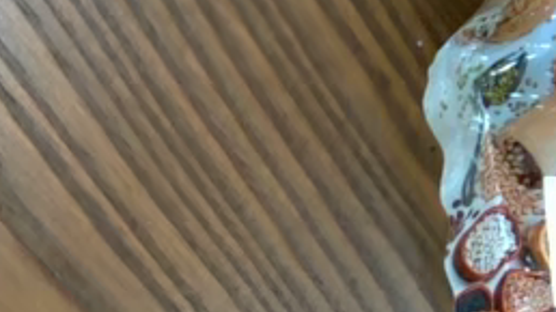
Tell me if the spot at (520, 26) is nearer to the camera than 30 centimetres.
yes
Is the camera more than 35 centimetres away from the spot at (369, 48)?
no
Quick one: the spot at (82, 13) or the spot at (115, 310), which is farther out from the camera?
spot at (115, 310)
The spot at (18, 72) — depth? In centimeters, please. Leave out the unit.
18
How much distance separates the camera from the spot at (164, 149)? In centimeters, please. Leave out the unit.
18
Depth estimate for the spot at (26, 156), please. In centimeters, please. Leave out the unit.
18
Estimate the true distance between the spot at (82, 13) and the spot at (520, 26). In centimeters, please. Leave out the unit.
10
